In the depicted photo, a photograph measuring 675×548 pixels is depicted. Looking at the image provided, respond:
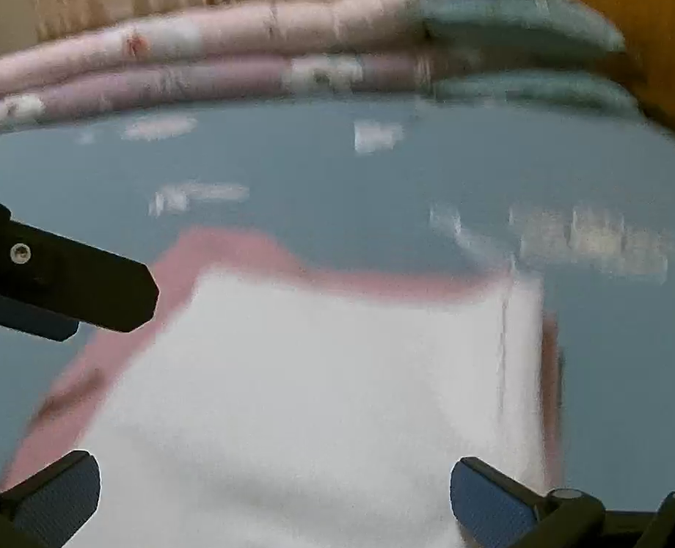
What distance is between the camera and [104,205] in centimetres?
56.0

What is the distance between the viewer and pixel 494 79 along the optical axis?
981 millimetres

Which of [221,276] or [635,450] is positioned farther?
[221,276]

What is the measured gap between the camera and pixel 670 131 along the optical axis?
80.5 centimetres

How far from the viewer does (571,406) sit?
0.259 m

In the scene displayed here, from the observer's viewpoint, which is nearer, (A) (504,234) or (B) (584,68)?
(A) (504,234)

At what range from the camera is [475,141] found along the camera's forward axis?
71.3 cm

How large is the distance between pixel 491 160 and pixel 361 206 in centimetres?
22.0

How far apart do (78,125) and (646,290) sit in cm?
106.7

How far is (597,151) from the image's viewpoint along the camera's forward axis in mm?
691

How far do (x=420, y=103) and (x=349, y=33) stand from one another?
20.5 cm

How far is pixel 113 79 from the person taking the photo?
108.1 cm

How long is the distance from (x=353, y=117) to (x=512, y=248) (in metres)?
0.494

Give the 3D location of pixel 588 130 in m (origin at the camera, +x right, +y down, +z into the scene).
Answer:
(0.404, -0.236, 0.798)

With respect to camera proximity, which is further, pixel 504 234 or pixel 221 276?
pixel 504 234

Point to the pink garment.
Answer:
(223, 261)

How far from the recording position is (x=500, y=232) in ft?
1.498

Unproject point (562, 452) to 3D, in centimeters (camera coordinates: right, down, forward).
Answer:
(10.6, 8.0, 23.0)
